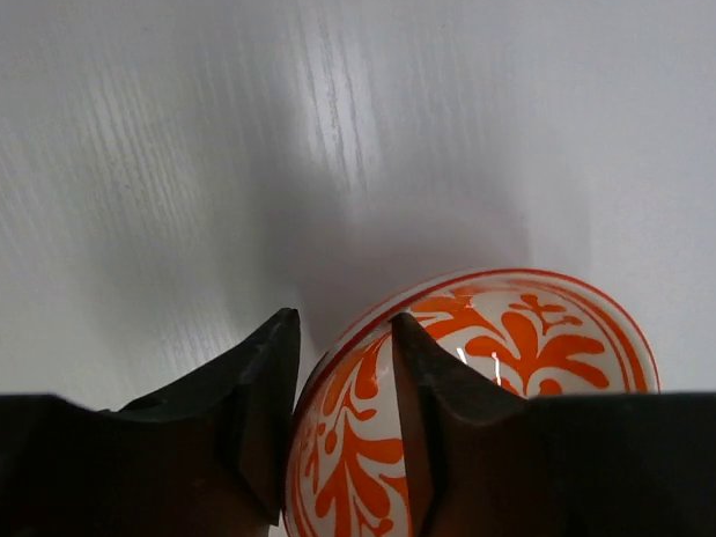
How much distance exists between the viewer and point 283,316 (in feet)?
0.449

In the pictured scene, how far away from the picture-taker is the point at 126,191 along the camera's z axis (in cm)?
14.4

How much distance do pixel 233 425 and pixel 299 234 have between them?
9.0cm

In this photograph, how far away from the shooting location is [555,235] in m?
0.174

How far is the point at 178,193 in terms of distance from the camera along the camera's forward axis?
0.147 metres

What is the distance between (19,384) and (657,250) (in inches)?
9.68

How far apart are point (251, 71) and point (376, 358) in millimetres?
101

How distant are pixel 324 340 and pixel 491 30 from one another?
122 mm

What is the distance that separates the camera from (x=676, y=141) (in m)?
0.171

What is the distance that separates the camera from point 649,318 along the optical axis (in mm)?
193

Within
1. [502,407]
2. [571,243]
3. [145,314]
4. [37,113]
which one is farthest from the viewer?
[571,243]

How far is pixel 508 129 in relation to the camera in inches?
6.26

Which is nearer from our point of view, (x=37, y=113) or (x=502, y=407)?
(x=502, y=407)

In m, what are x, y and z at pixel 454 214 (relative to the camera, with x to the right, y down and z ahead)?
(0.035, -0.020, 0.164)

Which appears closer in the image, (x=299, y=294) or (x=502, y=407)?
(x=502, y=407)

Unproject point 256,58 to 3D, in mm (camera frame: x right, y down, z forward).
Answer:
(-31, -65, 140)

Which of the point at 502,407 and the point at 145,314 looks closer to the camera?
the point at 502,407

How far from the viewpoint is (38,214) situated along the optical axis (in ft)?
0.464

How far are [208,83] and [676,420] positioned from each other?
14.4cm

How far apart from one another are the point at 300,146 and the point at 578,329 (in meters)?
0.111

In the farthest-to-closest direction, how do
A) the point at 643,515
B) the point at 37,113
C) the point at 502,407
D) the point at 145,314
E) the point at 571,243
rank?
the point at 571,243, the point at 145,314, the point at 37,113, the point at 502,407, the point at 643,515

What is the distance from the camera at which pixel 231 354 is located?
10.4cm

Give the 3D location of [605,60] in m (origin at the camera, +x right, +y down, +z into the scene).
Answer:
(0.088, -0.074, 0.158)
